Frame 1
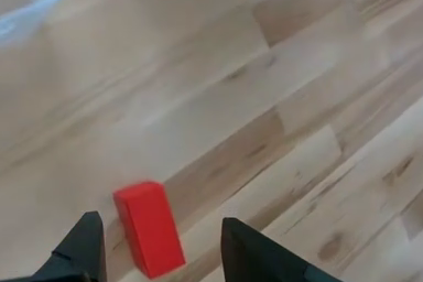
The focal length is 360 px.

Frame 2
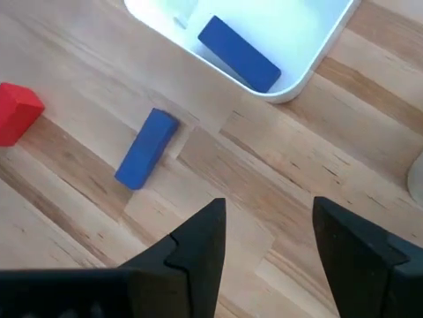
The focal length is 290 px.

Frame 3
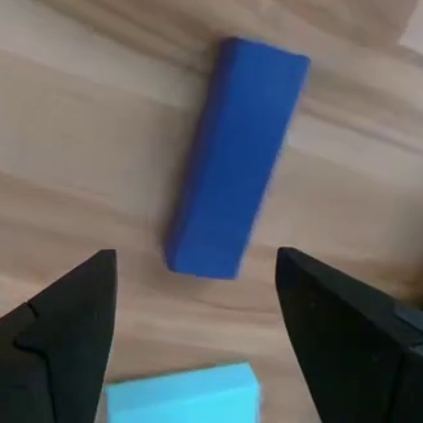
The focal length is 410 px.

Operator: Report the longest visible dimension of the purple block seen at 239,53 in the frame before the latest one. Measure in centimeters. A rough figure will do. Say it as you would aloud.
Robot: Eight centimetres.
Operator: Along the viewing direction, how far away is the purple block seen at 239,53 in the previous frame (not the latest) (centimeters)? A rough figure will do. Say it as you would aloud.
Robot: Twenty-four centimetres.
